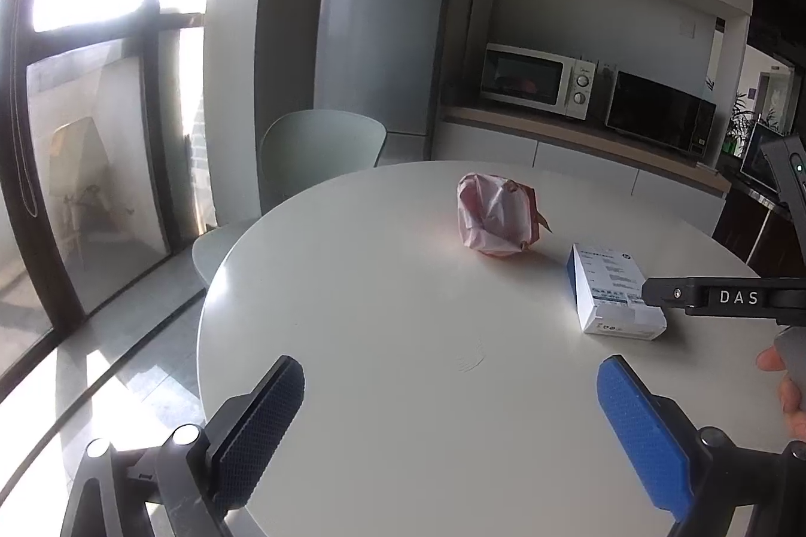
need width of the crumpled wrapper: 0.090 meters
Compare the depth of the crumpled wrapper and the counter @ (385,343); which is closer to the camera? the counter
